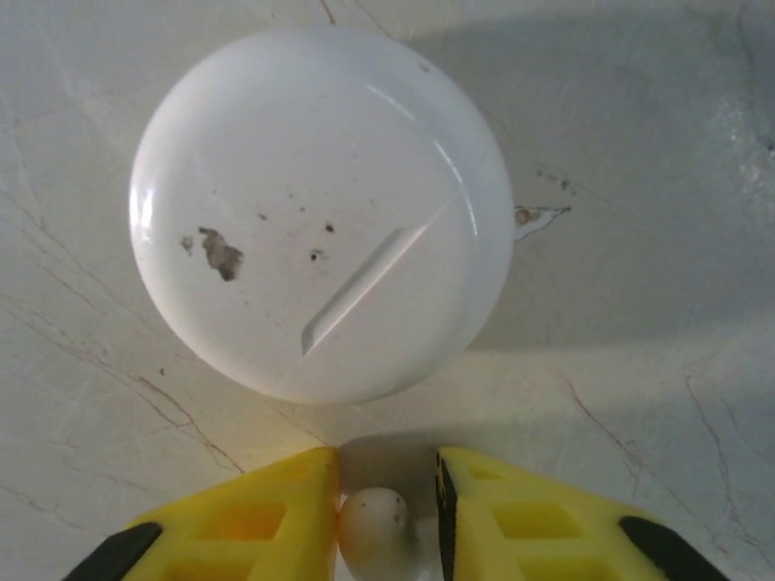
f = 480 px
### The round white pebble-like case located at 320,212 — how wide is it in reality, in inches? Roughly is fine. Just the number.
2

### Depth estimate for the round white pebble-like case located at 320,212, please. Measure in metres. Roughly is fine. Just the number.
0.05

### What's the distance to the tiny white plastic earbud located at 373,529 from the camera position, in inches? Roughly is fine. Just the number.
3

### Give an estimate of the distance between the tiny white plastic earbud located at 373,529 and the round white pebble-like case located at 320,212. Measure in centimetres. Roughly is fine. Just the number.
6

